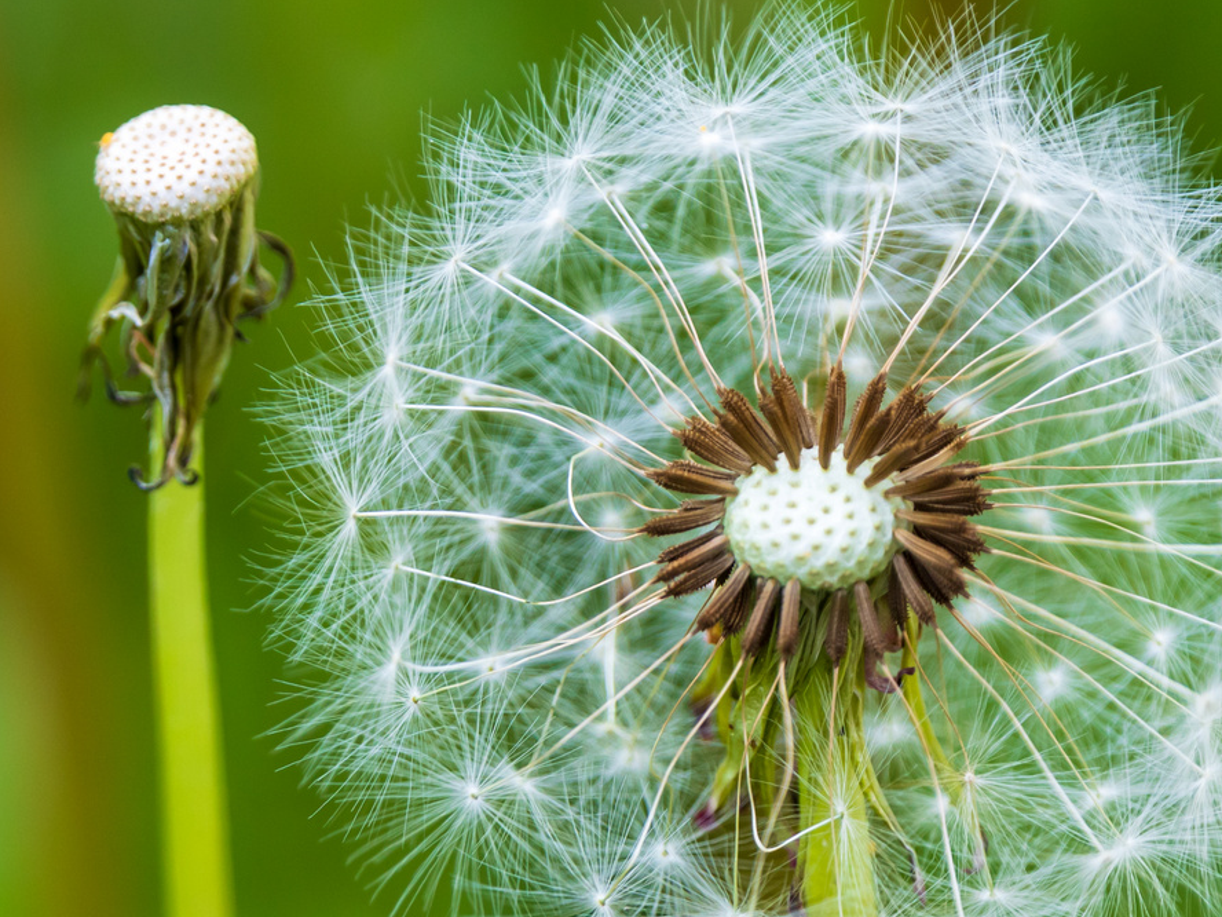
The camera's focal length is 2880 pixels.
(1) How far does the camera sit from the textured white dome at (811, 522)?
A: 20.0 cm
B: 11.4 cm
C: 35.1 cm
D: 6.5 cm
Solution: B: 11.4 cm
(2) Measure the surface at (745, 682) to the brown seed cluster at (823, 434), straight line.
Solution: 1.1 cm
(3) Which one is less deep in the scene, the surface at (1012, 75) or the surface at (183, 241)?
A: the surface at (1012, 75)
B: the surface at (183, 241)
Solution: B: the surface at (183, 241)
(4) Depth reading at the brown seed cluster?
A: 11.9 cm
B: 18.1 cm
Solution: A: 11.9 cm
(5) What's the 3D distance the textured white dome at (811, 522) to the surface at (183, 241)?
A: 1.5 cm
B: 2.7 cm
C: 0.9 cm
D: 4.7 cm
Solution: B: 2.7 cm
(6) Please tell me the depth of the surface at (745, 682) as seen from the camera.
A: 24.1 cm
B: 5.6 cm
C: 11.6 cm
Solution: C: 11.6 cm
